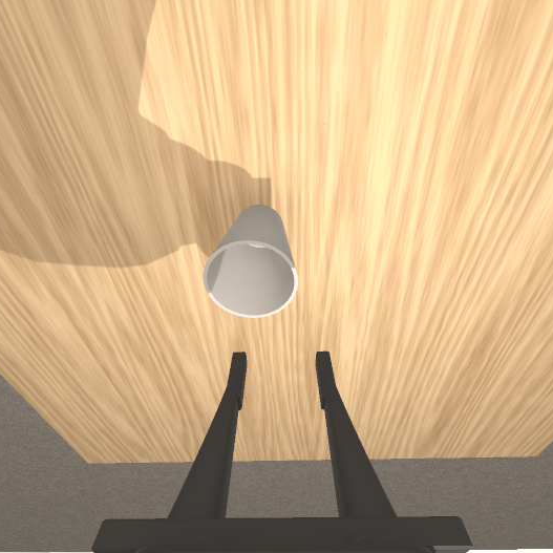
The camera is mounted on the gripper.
- Is it the spot at x=384, y=17 or the spot at x=120, y=161 that's closer to the camera?
- the spot at x=384, y=17
- What's the camera depth reading for the cup @ x=252, y=267? No need to be exact.
- around 298 millimeters
- What is the depth value of the spot at x=154, y=7? No need to be exact.
- around 215 millimeters
- how far away is the spot at x=413, y=130 from the camera in this shot
No need to be exact.
- around 258 millimeters
- Is the spot at x=512, y=346 out past 700 millimeters from the camera?
- no
- What is the distance between the camera and the spot at x=494, y=20? No need to be exact.
- around 214 millimeters
- Along the viewing direction, how far away is the spot at x=145, y=323? No need to be exact.
- around 406 millimeters
